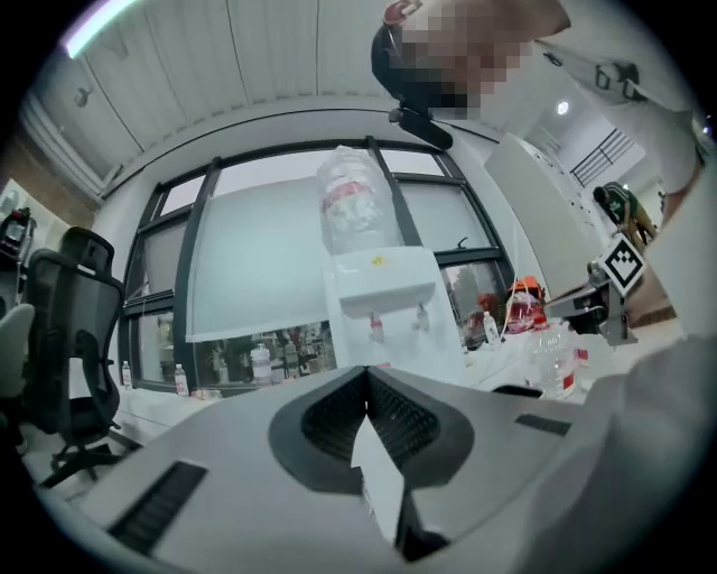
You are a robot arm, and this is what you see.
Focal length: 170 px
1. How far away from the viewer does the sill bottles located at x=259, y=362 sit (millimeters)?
655 millimetres
